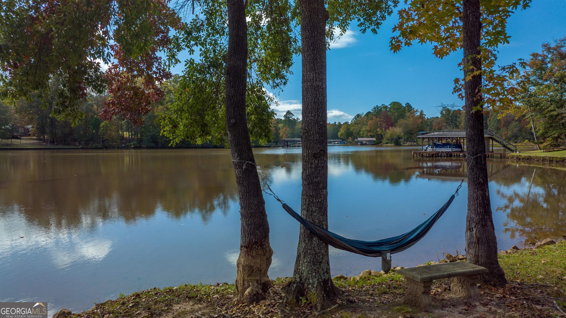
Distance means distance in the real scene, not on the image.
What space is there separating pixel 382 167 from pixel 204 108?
787 inches

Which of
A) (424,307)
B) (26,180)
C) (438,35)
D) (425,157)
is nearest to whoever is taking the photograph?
(424,307)

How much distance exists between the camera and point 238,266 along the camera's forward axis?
365cm

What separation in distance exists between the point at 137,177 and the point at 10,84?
13.4 m

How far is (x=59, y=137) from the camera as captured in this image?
49.5 m

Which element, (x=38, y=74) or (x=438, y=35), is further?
(x=438, y=35)

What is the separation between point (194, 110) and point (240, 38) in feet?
4.83

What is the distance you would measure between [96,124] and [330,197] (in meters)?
49.3

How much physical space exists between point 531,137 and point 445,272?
5866cm

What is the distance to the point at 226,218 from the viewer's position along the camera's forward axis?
28.7ft

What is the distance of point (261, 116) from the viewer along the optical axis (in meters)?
5.11

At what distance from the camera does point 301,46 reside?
3357mm

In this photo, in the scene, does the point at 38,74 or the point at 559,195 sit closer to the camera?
the point at 38,74

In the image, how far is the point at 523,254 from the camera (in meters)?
4.99

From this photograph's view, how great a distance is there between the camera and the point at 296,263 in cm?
341

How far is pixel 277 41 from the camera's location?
5184 mm

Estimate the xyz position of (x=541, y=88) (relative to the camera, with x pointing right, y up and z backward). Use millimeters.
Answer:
(22100, 6003, -26203)

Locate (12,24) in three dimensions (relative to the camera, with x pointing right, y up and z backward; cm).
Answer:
(-314, 156, -355)

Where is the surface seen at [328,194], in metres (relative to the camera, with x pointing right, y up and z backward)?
(1.97, -1.56, -13.34)

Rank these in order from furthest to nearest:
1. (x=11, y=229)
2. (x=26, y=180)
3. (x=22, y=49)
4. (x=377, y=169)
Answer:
(x=377, y=169) > (x=26, y=180) > (x=11, y=229) > (x=22, y=49)

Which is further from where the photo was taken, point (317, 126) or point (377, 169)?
point (377, 169)

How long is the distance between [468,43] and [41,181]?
56.8ft

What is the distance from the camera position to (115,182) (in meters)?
14.6
